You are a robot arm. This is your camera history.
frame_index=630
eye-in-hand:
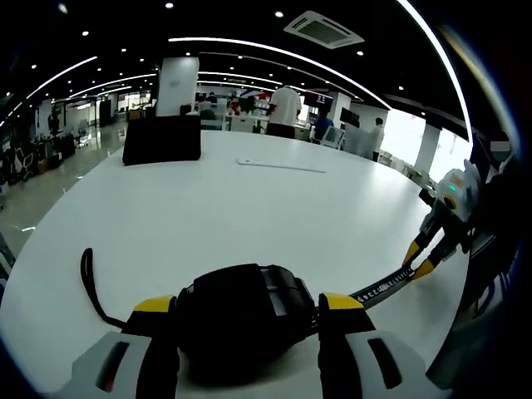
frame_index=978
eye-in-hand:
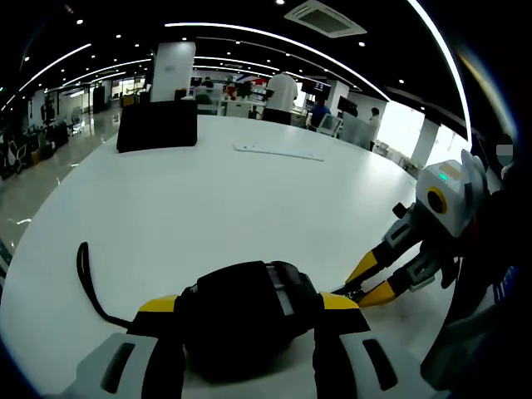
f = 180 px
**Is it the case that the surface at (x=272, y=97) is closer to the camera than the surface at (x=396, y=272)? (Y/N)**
N

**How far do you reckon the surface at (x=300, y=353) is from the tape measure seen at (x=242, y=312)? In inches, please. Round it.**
It's about 4 inches.

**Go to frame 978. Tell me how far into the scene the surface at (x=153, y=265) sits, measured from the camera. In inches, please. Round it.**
Maybe 6 inches.

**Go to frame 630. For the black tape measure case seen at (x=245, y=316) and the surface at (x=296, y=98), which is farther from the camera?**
The surface at (x=296, y=98) is more distant.

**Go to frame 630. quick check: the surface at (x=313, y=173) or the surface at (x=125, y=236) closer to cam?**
It's the surface at (x=125, y=236).

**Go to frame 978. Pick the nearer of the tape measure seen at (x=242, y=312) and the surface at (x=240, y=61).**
Looks like the tape measure seen at (x=242, y=312).

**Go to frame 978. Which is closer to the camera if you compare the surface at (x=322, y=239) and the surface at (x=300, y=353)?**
The surface at (x=300, y=353) is nearer the lens.

